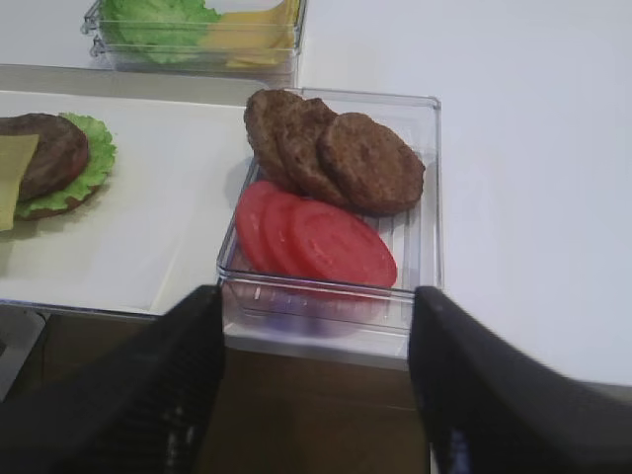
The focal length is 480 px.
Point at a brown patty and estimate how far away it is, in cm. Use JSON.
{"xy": [373, 167], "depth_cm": 35.7}
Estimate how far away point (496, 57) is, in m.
0.521
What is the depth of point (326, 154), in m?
0.339
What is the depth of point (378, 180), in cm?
35.1
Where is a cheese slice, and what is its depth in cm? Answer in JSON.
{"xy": [16, 148], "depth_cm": 35.6}
